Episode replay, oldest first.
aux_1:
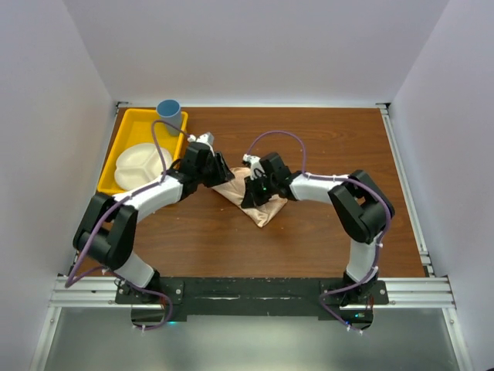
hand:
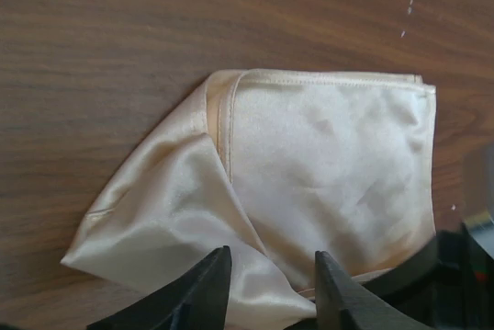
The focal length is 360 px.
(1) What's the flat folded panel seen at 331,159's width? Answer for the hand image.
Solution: Approximately 0.147 m.
